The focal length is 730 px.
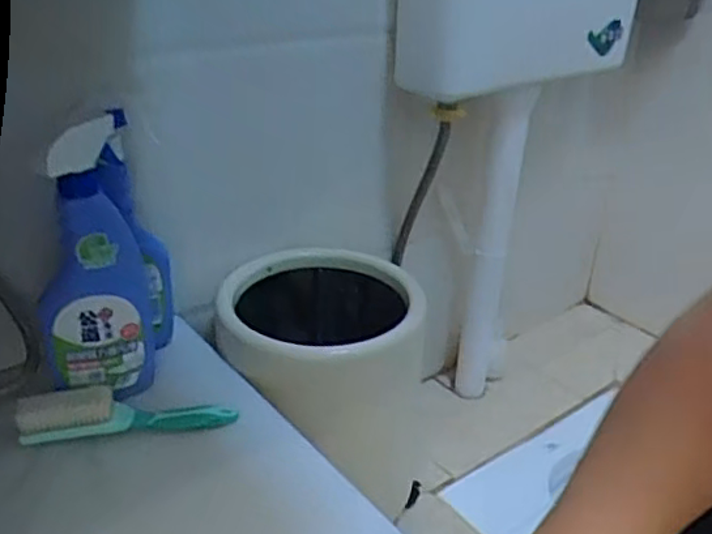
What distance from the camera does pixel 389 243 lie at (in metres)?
1.087

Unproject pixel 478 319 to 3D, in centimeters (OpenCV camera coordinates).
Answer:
(21.0, 8.9, 124.8)

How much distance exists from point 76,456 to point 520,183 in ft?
2.604

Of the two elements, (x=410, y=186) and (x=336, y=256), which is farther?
(x=410, y=186)

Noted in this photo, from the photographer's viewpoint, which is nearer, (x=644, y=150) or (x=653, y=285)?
(x=644, y=150)

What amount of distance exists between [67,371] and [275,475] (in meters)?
0.224

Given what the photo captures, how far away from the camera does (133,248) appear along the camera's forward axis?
2.166 feet

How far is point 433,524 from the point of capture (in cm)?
95.4

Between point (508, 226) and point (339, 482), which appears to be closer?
point (339, 482)

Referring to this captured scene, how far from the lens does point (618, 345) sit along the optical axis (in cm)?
133.5

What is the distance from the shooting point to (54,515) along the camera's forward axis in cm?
57.0

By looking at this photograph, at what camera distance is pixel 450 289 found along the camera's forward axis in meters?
1.193

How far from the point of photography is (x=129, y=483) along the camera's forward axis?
1.975 feet

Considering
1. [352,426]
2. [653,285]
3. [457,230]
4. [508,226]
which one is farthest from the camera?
[653,285]

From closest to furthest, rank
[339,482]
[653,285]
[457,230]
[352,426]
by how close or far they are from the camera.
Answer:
[339,482], [352,426], [457,230], [653,285]

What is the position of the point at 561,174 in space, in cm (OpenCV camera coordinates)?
(33.7, -15.3, 120.1)

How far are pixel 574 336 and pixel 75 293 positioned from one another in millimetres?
948

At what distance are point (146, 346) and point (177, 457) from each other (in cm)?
14.0

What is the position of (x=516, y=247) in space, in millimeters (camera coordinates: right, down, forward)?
(283, -34, 1284)

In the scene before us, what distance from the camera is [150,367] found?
73.4cm

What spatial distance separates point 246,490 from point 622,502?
300 mm

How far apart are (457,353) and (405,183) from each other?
0.385m

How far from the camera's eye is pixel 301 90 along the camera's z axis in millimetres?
893
